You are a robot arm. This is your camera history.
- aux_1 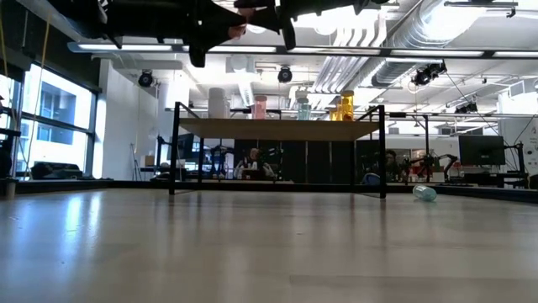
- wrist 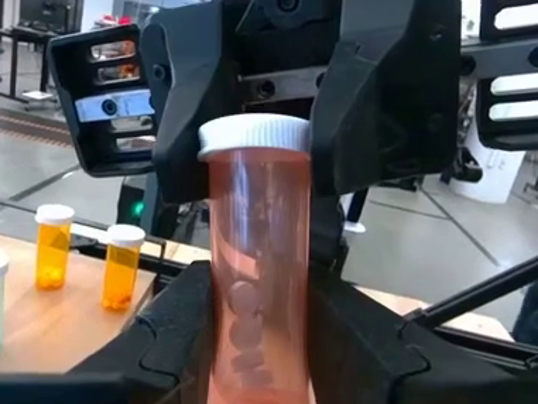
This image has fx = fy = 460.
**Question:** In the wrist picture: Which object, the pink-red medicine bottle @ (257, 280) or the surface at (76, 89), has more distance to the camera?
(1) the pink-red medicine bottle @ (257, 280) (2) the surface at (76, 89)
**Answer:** (2)

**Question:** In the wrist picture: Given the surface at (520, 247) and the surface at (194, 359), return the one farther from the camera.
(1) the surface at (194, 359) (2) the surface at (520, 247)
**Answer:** (2)

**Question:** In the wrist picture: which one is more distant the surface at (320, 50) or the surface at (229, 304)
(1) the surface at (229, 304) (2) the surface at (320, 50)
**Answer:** (2)

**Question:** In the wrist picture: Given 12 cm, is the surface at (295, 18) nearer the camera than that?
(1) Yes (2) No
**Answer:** (2)

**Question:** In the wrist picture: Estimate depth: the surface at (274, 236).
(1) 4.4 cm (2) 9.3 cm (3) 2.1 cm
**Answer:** (2)

